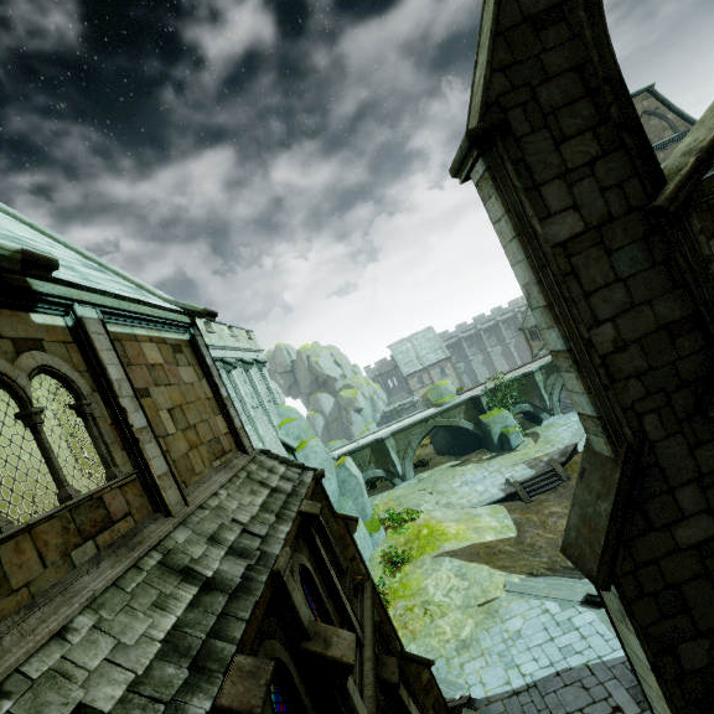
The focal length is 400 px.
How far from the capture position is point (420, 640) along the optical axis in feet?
54.2

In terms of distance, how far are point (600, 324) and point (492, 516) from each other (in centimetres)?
2194

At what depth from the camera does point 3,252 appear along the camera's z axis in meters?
4.89

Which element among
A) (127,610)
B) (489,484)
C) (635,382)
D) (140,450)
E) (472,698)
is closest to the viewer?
(127,610)

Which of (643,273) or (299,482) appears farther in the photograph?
(299,482)

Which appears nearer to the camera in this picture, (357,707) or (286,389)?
(357,707)

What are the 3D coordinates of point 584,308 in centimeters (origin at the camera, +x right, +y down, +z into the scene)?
(320, -68, 564)

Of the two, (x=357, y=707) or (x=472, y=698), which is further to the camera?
(x=472, y=698)

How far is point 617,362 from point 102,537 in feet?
24.3

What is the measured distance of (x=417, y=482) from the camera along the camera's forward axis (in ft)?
114

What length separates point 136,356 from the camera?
7857mm

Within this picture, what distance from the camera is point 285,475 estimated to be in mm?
10564

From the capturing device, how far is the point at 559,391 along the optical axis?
3535 centimetres

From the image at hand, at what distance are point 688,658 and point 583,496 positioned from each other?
2476 millimetres

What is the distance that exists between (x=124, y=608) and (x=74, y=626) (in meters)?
0.56

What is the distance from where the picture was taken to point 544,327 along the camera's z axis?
20.3 feet

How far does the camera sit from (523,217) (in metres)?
5.73

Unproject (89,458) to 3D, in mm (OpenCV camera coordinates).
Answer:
(-3965, 1512, 5808)

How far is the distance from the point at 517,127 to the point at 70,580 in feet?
26.4

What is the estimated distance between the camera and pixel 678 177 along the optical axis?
540 centimetres

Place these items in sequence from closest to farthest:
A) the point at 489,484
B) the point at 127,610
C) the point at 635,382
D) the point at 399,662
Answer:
the point at 127,610, the point at 635,382, the point at 399,662, the point at 489,484

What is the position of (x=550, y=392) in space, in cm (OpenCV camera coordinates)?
(1733, 325, 3550)

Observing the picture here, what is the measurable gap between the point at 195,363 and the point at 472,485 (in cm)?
2486
